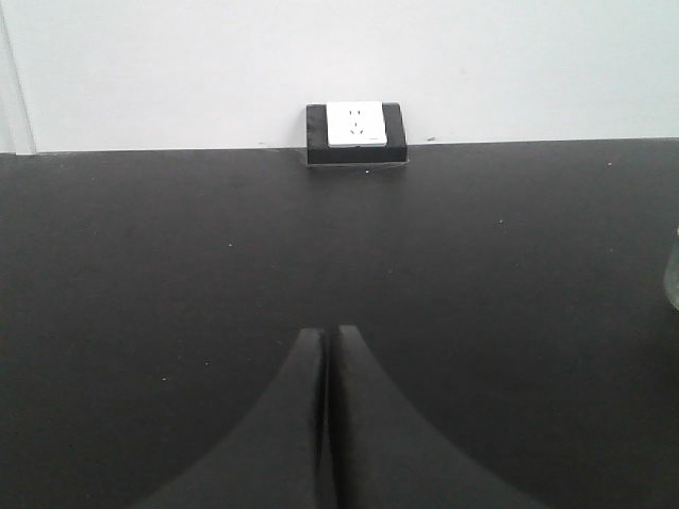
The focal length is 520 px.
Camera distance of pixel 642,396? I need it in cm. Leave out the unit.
33.7
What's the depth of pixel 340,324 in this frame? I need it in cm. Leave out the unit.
40.5
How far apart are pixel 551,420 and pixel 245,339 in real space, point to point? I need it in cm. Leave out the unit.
21.0
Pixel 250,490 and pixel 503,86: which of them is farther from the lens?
pixel 503,86
